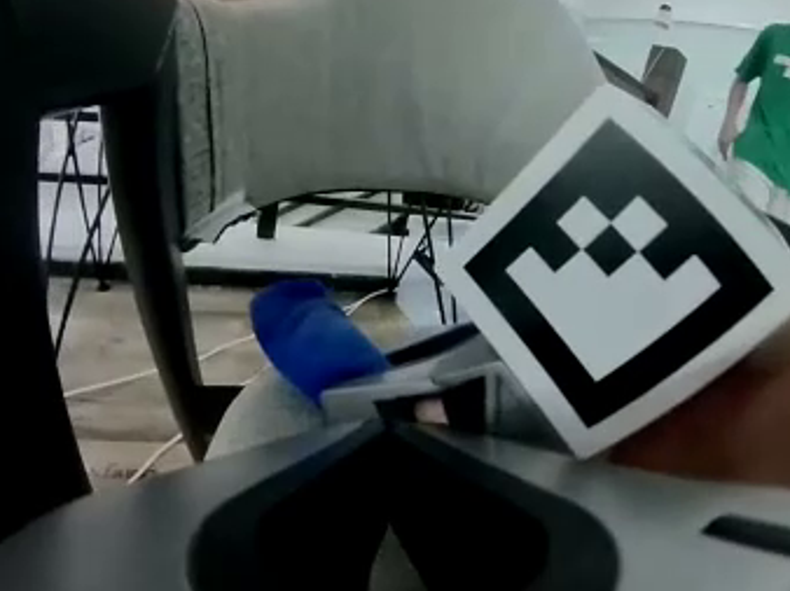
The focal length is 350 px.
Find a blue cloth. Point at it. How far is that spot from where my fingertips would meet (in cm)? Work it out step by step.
Where the fingertips would meet: pixel (400, 415), depth ≈ 11.0 cm
Blue cloth: pixel (312, 344), depth ≈ 18.7 cm
Forward = object depth - fingertip depth = 18.7 - 11.0 = 7.7 cm
Right of the fingertips ≈ -4.3 cm
Down from the fingertips ≈ -0.3 cm
Distance = √(forward² + right² + down²) = √(7.7² + (-4.3)² + (-0.3)²) = 8.8 cm
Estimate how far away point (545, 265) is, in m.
0.08
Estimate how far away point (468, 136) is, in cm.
33.7
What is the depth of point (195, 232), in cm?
15.6
